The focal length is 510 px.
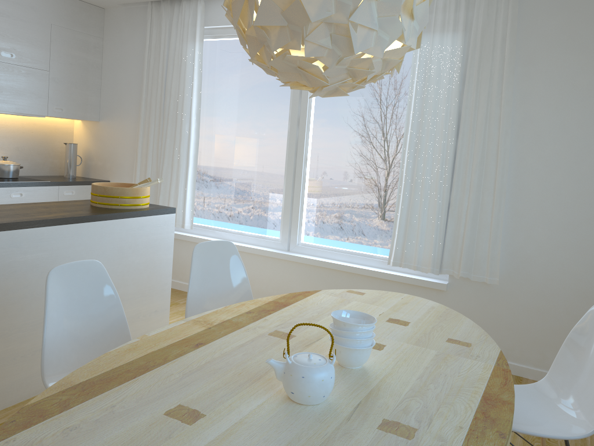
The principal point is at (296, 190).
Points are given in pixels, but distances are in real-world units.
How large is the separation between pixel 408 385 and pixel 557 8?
2.85 meters

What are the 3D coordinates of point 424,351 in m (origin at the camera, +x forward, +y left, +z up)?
(1.85, -0.46, -0.58)

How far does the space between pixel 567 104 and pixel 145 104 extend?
142 inches

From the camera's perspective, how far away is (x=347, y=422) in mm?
1316

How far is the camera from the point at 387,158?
3.99 metres

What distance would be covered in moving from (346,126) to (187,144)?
5.07 feet

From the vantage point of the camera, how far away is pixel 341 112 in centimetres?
416

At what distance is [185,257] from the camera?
4863 millimetres

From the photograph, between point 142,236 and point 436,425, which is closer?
point 436,425

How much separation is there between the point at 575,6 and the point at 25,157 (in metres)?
4.90

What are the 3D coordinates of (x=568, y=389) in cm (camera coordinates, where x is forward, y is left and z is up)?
(208, -110, -81)

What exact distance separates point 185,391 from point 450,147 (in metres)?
2.70

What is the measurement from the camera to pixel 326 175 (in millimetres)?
4245

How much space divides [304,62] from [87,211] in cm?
215

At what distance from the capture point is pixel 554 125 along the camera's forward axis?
3.36 meters

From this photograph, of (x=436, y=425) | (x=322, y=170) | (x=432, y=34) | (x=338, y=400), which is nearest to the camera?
(x=436, y=425)

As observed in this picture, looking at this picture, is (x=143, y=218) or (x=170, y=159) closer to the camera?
(x=143, y=218)

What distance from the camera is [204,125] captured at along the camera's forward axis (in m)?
4.83

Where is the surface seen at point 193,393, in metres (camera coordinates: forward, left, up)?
(1.41, 0.28, -0.55)

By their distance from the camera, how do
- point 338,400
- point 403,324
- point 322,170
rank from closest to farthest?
point 338,400
point 403,324
point 322,170

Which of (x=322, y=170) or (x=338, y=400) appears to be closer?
(x=338, y=400)

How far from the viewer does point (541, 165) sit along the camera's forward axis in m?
3.40

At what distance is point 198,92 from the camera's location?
4.70 meters
